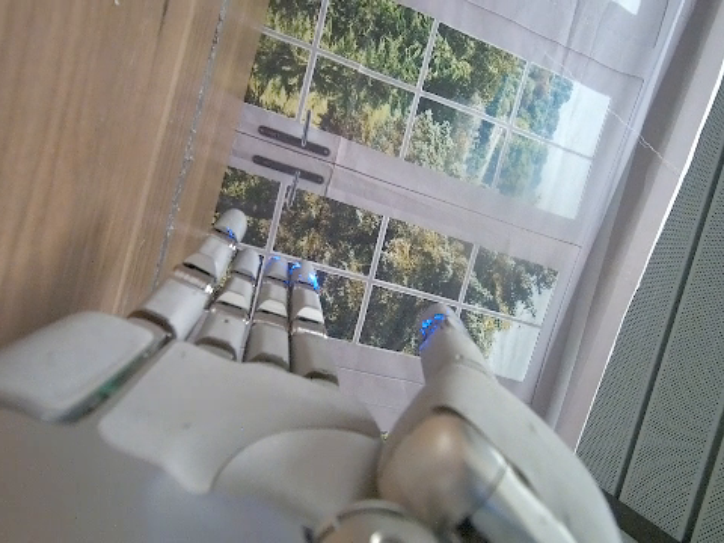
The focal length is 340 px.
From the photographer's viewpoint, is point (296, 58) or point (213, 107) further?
point (296, 58)

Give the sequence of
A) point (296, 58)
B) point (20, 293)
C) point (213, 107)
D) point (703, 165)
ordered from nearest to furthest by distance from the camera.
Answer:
1. point (20, 293)
2. point (213, 107)
3. point (296, 58)
4. point (703, 165)

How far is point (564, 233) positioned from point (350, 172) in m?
0.47

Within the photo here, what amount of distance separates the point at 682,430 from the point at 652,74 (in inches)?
40.99

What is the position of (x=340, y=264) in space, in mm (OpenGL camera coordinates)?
(-43, 11, -622)

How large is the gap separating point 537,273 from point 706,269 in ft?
3.22

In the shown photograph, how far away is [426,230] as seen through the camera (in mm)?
668

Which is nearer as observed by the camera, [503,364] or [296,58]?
[296,58]

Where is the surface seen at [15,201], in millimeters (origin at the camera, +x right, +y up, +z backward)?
(-119, 22, -104)

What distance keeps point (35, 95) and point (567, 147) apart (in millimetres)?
834

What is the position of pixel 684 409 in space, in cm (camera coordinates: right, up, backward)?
(103.3, -41.7, -121.9)

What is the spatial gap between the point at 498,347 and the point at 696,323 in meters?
0.99

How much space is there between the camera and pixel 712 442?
44.61 inches

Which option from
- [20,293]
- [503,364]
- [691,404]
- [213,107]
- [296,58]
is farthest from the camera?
[691,404]

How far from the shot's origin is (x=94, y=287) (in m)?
0.18

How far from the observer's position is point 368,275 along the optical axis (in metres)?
0.64

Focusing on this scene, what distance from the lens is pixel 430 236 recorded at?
2.206 feet

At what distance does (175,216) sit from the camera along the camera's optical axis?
12.07 inches

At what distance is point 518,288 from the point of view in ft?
2.43

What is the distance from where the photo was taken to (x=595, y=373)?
0.79m

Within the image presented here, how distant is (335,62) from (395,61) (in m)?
0.11

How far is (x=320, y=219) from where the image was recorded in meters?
0.60
